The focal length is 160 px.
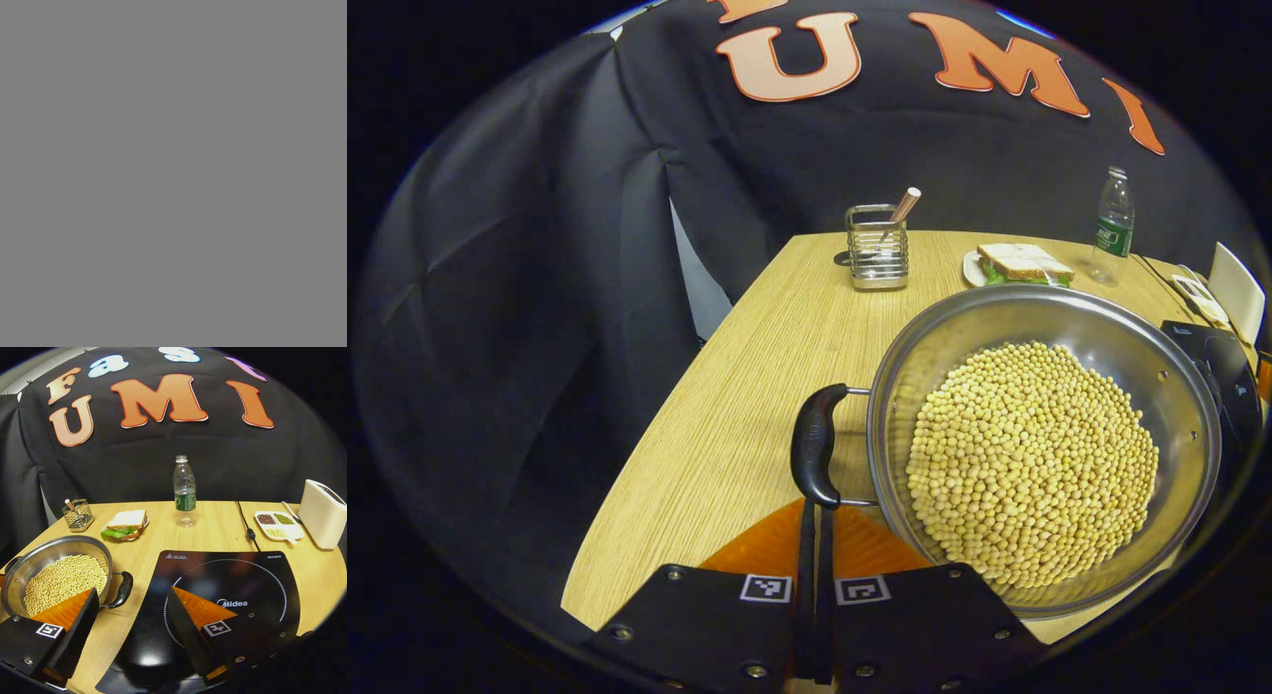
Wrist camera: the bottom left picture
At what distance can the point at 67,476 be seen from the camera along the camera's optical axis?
28.48 inches

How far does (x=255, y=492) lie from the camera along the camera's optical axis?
659mm

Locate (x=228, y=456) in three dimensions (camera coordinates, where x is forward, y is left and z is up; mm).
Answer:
(588, -245, 299)

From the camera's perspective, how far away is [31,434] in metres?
0.532

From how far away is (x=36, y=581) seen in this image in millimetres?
228

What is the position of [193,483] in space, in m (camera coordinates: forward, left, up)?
(0.407, -0.056, 0.110)

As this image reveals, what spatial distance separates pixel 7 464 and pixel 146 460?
0.874 meters

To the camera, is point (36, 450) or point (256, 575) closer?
point (256, 575)

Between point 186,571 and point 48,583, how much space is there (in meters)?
0.290

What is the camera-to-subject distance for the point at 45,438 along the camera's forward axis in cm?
56.6

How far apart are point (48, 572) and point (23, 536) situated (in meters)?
0.828

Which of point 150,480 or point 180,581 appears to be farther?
point 150,480

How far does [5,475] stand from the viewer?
0.514m

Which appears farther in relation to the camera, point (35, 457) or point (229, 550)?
point (35, 457)

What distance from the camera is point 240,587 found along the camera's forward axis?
0.717 ft

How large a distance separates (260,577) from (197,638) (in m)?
0.222

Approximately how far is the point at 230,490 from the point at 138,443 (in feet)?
1.478

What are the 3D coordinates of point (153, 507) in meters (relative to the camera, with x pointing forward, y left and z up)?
(0.633, 0.080, 0.062)

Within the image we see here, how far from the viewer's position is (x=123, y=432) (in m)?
0.570

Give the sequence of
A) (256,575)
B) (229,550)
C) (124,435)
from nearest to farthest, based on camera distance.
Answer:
(256,575), (229,550), (124,435)

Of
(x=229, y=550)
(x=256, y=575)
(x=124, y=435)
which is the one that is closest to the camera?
(x=256, y=575)

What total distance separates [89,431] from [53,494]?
1.736 ft

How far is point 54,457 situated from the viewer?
650 mm
